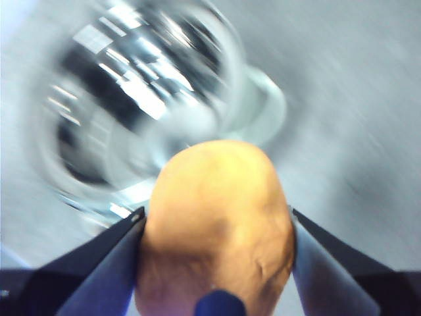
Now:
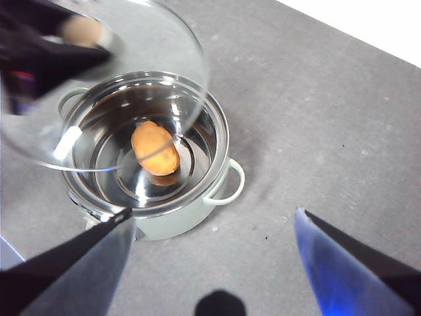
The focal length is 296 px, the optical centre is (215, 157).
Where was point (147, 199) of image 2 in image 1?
hidden
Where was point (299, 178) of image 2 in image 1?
[375, 86]
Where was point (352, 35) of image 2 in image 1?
out of view
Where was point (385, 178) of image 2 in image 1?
out of view
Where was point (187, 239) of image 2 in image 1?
hidden
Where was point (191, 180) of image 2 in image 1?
hidden
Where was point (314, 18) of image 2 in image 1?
out of view
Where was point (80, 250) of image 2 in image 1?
on the gripper
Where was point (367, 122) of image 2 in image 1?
out of view
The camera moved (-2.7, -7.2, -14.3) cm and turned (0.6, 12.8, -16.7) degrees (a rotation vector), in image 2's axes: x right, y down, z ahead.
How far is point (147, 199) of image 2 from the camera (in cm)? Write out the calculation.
In image 1: hidden, so can't triangulate
Depth by eye ≈ 48.3 cm
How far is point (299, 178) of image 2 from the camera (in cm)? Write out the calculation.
In image 1: (375, 86)
Lens distortion: small
With the camera's turn undone = (375, 86) rotated by (-0.6, -12.8, 16.7) degrees = (310, 131)
Parallax in y = 131 - 178 = -47 px
Pixels from centre = 131 - 157 = -26 px
Depth = (focal length * move down - pixels from centre * move ahead) / parallax = (296 * (-7.2) - (-26) * (-14.3)) / (-47) = (-2131.2 - 371.8) / (-47) = -2503 / (-47) = 53.3 cm
